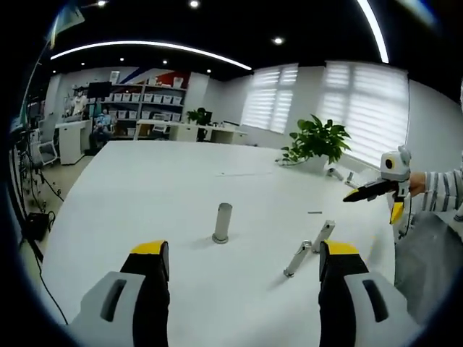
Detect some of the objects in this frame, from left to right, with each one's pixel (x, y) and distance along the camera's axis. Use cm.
1. white storage bin: [121, 114], 336.0 cm
2. white storage bin: [157, 98], 386.2 cm
3. white storage bin: [166, 99], 406.6 cm
4. white storage bin: [176, 100], 427.8 cm
5. silver metal cylinder: [220, 236], 22.2 cm
6. white window blind: [269, 99], 345.8 cm
7. silver metal cylinder: [305, 246], 16.1 cm
8. green potted plant: [316, 143], 82.9 cm
9. silver metal cylinder: [329, 225], 21.2 cm

